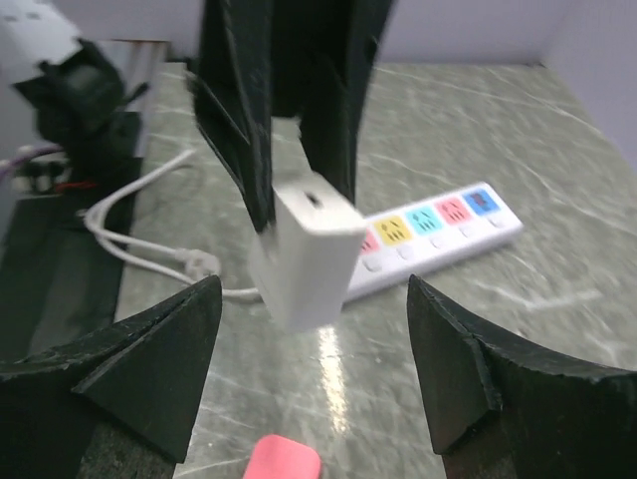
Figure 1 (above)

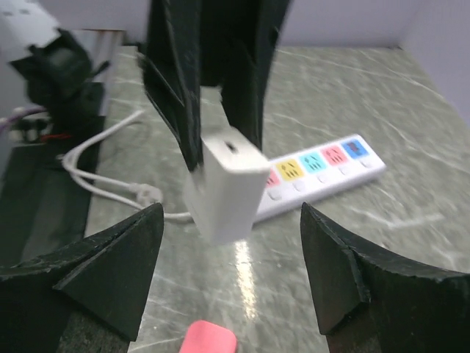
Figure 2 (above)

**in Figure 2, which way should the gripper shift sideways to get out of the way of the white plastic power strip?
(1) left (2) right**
(1)

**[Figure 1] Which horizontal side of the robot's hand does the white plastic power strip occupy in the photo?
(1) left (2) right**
(2)

